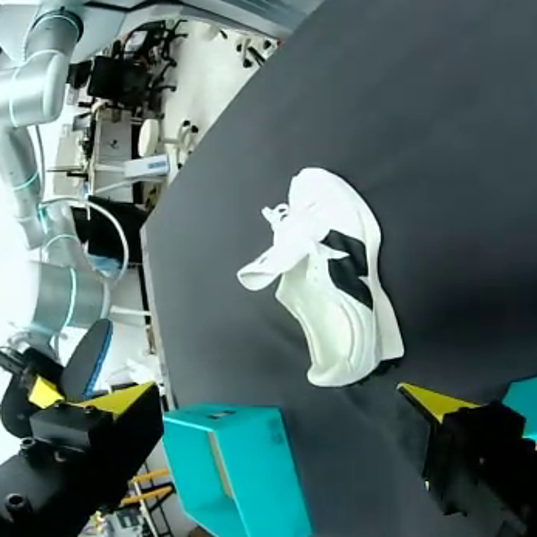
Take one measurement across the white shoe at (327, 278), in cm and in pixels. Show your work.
Actual size ≈ 23.7 cm
Opposite edges: (278, 208), (385, 360)
Size in pixels = sqrt((385 - 278)^2 + (360 - 208)^2) = 186 px
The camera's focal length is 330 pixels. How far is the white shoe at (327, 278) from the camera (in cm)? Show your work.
Distance from the camera = focal length * actual size / size in pixels = 330 * 23.7 / 186 = 42.0 cm
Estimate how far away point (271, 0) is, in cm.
65.0
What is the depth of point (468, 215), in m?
0.315
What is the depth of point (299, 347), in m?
0.526
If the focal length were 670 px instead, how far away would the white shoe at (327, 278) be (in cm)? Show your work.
Distance from the camera = focal length * actual size / size in pixels = 670 * 23.7 / 186 = 85.4 cm
